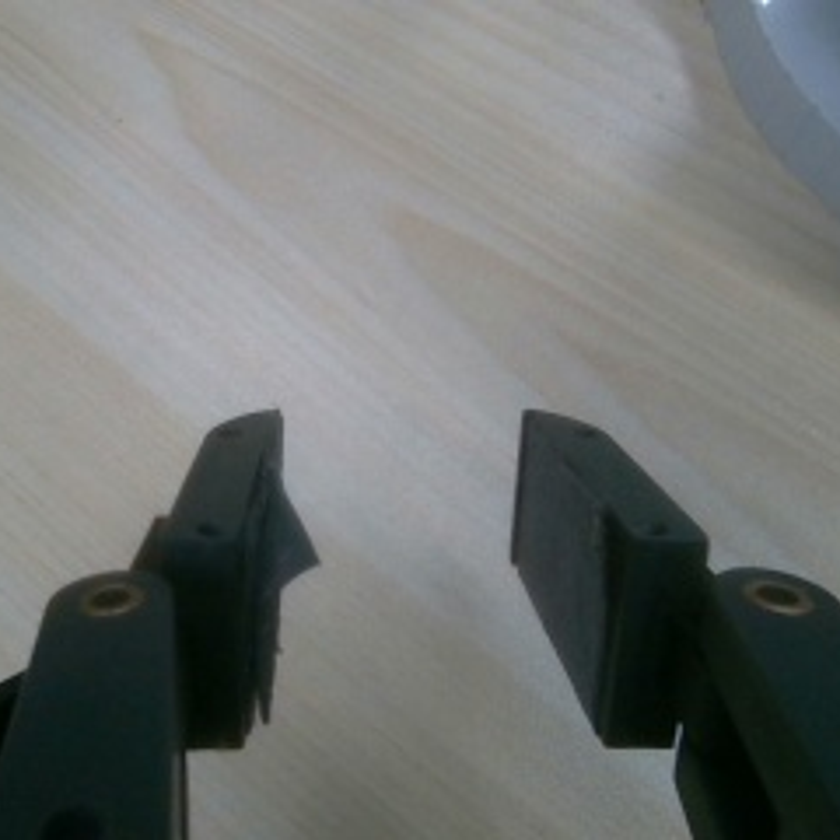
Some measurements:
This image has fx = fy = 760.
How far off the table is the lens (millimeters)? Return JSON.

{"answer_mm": 146}

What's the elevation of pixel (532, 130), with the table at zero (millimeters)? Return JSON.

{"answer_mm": 0}

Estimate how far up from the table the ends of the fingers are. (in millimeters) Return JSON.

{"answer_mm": 38}

